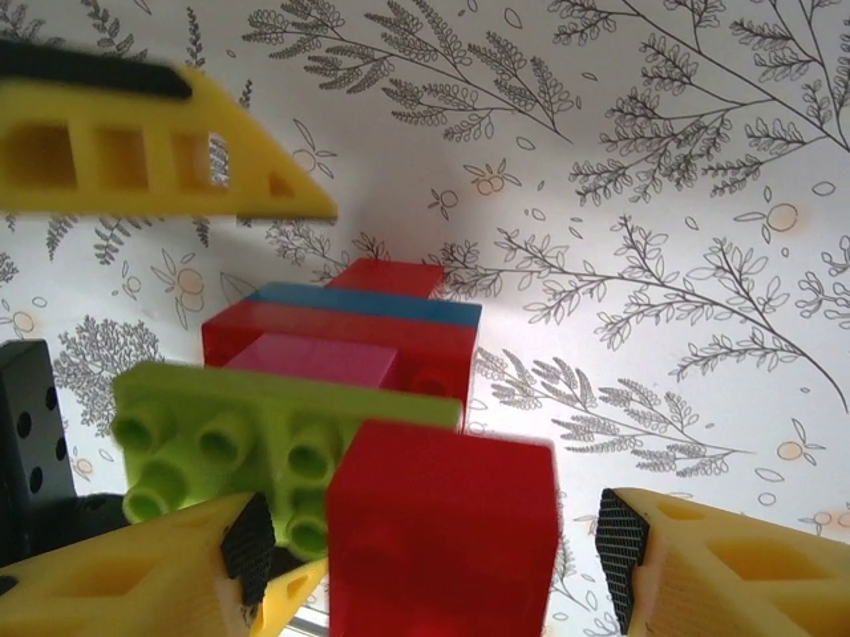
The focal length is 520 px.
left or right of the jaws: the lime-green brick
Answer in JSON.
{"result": "left"}
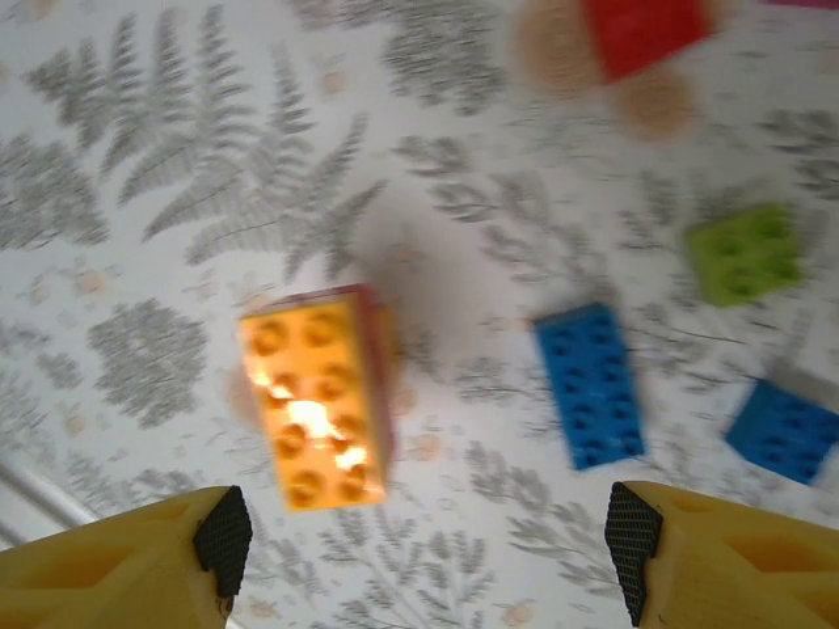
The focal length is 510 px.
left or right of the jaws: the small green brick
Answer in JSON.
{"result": "right"}
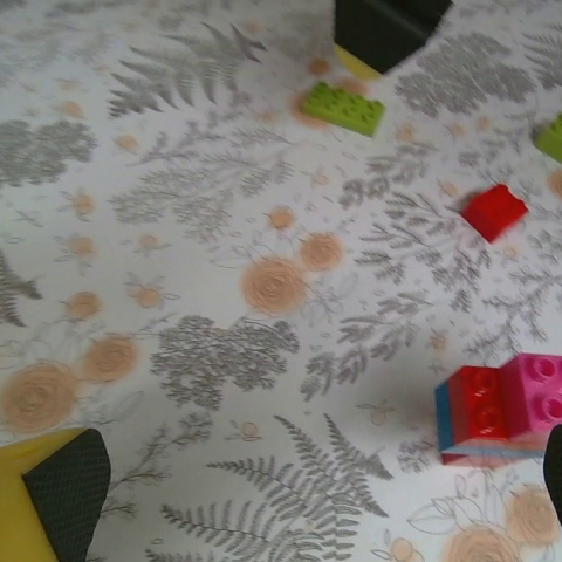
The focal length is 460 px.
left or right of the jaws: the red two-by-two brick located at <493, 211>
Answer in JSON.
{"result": "right"}
